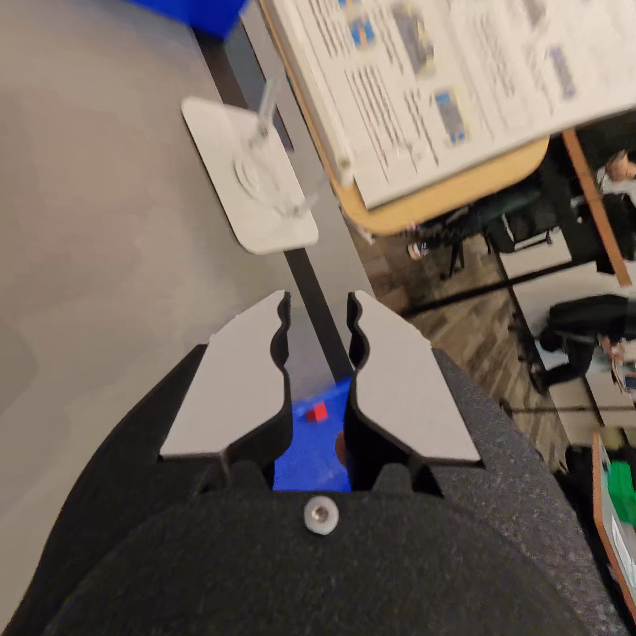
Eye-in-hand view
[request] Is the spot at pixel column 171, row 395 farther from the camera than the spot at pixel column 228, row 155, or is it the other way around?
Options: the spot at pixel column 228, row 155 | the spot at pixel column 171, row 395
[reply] the spot at pixel column 228, row 155
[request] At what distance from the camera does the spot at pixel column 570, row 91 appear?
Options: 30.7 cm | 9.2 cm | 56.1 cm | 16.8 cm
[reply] 30.7 cm
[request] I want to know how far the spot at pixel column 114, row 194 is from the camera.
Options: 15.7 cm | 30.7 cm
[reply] 30.7 cm
